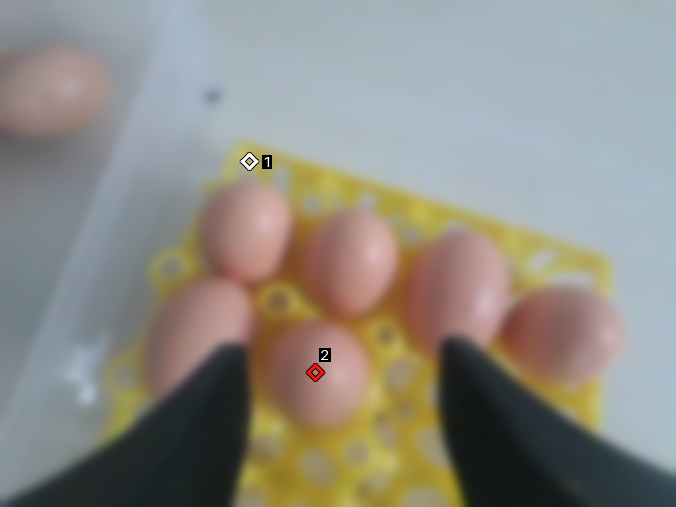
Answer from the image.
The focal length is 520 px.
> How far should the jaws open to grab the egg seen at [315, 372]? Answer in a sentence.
A gripper closing on the egg seen at [315, 372] needs an opening of about 0.041 metres.
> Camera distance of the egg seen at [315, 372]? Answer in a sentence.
From the lens, the egg seen at [315, 372] is about 0.190 metres away.
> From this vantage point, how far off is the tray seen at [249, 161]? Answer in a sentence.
The depth of the tray seen at [249, 161] is 0.264 metres.
